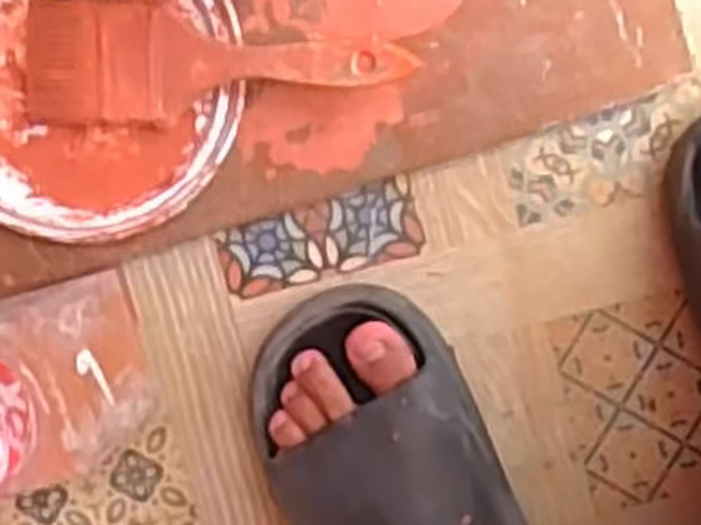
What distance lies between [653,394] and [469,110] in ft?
0.60

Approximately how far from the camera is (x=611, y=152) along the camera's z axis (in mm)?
599

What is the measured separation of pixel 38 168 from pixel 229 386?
0.16m

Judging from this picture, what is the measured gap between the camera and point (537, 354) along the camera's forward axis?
62.1 centimetres

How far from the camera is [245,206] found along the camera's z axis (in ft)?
2.02

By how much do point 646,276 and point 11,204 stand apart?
13.43 inches

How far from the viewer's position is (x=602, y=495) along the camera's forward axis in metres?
0.63

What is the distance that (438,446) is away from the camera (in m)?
0.56

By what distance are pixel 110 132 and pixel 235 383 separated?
6.03 inches

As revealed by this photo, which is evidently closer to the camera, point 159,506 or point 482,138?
point 482,138

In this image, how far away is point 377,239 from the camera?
0.62 meters

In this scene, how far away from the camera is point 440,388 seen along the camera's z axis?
0.58m

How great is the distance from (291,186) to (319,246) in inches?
1.47

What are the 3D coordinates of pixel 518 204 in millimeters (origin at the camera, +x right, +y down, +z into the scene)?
(90, -31, 609)

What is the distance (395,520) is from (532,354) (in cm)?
12.6

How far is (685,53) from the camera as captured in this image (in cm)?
57.6

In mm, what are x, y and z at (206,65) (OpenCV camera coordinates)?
(-73, -100, 581)

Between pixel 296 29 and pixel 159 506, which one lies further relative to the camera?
pixel 159 506

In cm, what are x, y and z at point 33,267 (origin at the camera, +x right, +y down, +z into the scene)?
(-17.1, 0.2, 63.0)

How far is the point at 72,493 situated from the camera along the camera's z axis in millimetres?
660
